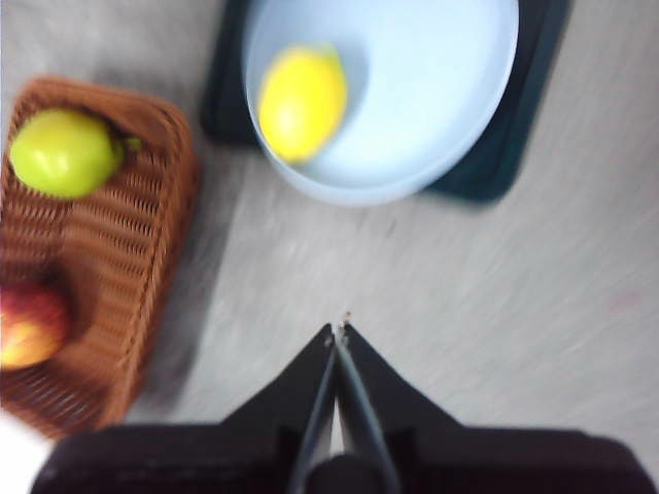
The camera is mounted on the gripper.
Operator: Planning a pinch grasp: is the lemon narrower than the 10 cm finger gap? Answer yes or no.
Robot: Yes
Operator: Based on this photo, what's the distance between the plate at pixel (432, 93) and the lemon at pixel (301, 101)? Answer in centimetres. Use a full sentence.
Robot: The vector from the plate to the lemon has a length of 9 cm.
